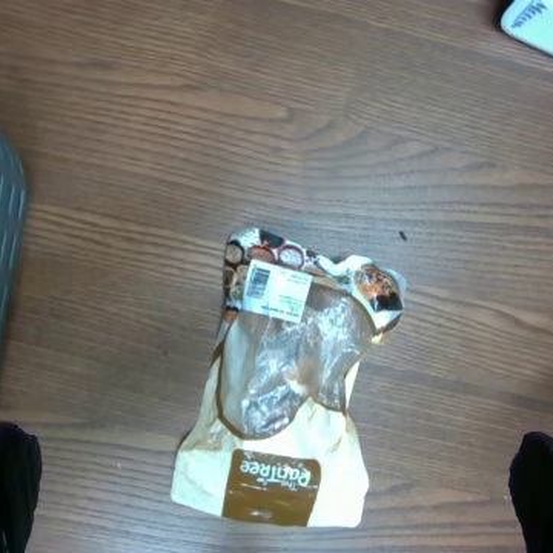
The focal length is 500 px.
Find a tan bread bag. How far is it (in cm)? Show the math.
Position in the image: (271, 463)
Edges: (261, 521), (321, 256)
Apparent span = √((321 − 261)² + (521 − 256)²) = 272 px
True span ≈ 20.9 cm
Depth = focal length × true span / apparent span = 500 × 20.9 / 272 = 38.4 cm
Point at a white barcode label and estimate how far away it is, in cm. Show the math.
Position in the image: (277, 284)
Edges: (246, 283), (304, 299)
Apparent span = √((304 − 246)² + (299 − 283)²) = 60 px
True span ≈ 4.6 cm
Depth = focal length × true span / apparent span = 500 × 4.6 / 60 = 38.3 cm
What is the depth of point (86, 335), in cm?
39.3
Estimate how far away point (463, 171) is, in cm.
42.4
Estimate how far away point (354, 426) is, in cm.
41.0
